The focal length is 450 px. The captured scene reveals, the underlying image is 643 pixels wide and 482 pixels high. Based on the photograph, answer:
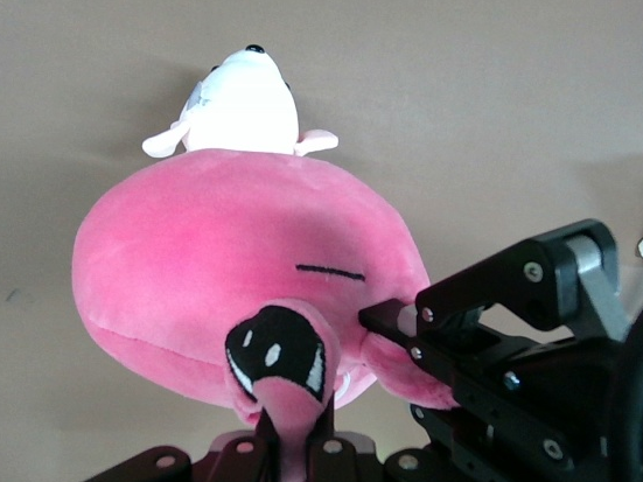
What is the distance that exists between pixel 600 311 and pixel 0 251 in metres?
0.561

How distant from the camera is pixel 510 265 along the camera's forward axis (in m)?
0.138

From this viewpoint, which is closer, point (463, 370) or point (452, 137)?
point (463, 370)

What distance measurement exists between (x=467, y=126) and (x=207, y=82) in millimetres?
372

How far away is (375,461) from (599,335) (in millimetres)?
72

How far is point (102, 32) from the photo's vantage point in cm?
47.0

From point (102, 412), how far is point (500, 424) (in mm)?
563

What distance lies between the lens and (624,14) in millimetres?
639

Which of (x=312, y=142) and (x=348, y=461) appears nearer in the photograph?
(x=348, y=461)

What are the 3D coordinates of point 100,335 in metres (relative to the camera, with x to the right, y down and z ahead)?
(-0.097, 0.042, 0.198)

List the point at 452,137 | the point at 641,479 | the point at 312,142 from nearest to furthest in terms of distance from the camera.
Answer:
1. the point at 641,479
2. the point at 312,142
3. the point at 452,137

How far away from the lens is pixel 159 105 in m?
0.500

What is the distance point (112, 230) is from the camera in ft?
0.664

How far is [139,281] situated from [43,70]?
0.389 meters

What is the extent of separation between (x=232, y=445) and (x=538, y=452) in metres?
0.089

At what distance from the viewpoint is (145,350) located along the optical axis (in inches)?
7.51

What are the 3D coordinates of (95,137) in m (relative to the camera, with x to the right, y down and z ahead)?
(-0.243, -0.111, 0.490)

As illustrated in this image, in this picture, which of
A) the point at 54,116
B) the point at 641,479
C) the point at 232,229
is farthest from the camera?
the point at 54,116

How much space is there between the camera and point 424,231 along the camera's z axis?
63.1 cm

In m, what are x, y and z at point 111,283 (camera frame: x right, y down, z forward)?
(-0.090, 0.018, 0.194)

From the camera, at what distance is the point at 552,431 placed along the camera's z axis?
12.4 centimetres

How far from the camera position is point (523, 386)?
136 millimetres

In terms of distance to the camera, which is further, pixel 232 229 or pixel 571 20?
pixel 571 20
